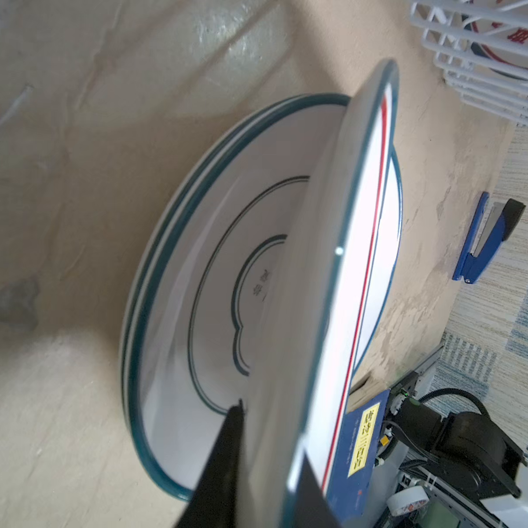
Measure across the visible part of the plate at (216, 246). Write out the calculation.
True size ≈ 13.5 cm
Opposite edges: (144, 465), (271, 106)
Size in pixels = sqrt((271 - 144)^2 + (465 - 106)^2) = 381 px
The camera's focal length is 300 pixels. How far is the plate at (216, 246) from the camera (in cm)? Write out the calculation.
Distance = focal length * true size / size in pixels = 300 * 13.5 / 381 = 10.6 cm
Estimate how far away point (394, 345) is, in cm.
39.9
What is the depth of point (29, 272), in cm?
9.3
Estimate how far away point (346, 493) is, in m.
0.349
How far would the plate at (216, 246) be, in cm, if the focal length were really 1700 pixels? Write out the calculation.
Distance = focal length * true size / size in pixels = 1700 * 13.5 / 381 = 60.2 cm
